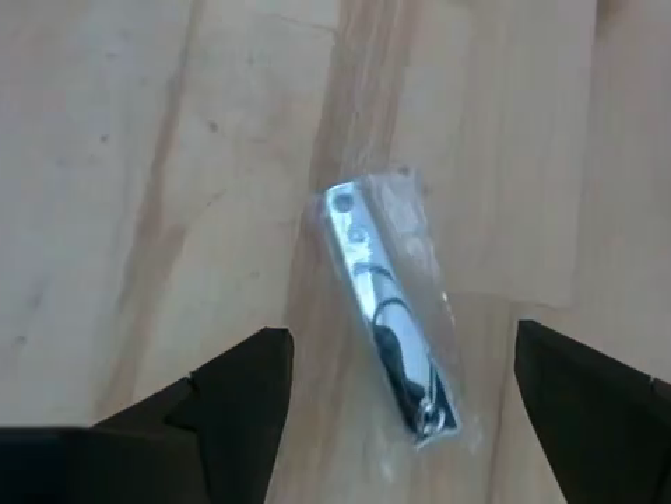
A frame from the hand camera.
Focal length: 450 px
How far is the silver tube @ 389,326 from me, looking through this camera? approximately 129 mm
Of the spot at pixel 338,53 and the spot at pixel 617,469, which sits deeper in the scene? the spot at pixel 338,53
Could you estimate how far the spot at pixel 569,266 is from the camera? approximately 147 mm
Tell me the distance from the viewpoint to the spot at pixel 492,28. approximately 157 mm
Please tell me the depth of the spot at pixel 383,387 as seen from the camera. approximately 133 mm
